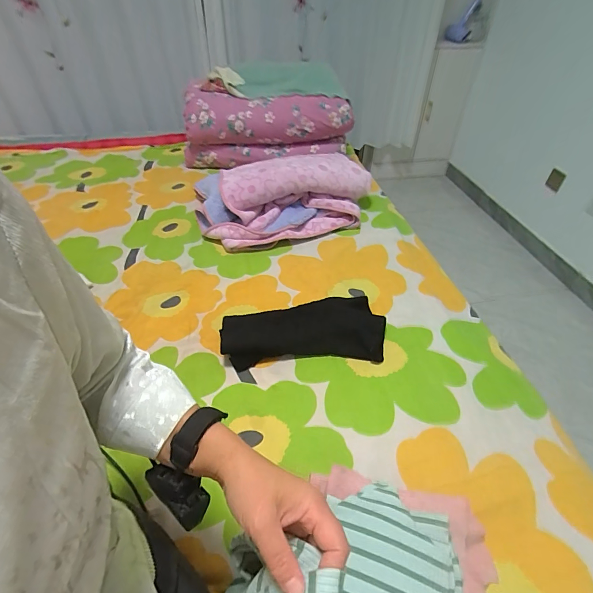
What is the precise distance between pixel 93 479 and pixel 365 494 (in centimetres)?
39.4

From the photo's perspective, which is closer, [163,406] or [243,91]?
[163,406]

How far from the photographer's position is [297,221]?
41.21 inches

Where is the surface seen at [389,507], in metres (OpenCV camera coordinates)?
(0.132, 0.299, 0.488)

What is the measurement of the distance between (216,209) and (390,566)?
93.0cm

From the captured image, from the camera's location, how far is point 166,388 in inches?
13.65

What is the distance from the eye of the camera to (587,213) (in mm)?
1644

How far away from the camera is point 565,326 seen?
149.2 cm

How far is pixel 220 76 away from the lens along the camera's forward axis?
1287 mm

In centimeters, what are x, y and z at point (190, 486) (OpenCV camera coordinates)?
(-10.3, 18.4, 33.2)

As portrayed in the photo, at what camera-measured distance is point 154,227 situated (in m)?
1.109

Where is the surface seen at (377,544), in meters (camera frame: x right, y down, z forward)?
(0.105, 0.323, 0.447)

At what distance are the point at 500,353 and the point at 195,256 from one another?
81.8 cm

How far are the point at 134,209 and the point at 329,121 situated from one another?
0.771m

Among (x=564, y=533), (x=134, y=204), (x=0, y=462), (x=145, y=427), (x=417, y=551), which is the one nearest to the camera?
(x=0, y=462)

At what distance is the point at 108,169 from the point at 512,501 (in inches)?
65.13

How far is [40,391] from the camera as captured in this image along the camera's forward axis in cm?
19.6

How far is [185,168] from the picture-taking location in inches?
56.89

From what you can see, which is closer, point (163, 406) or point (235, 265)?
point (163, 406)

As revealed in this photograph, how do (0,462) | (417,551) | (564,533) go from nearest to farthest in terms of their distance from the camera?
(0,462) → (417,551) → (564,533)

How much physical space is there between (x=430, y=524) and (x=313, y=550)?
283mm

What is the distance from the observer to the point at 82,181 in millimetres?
1332
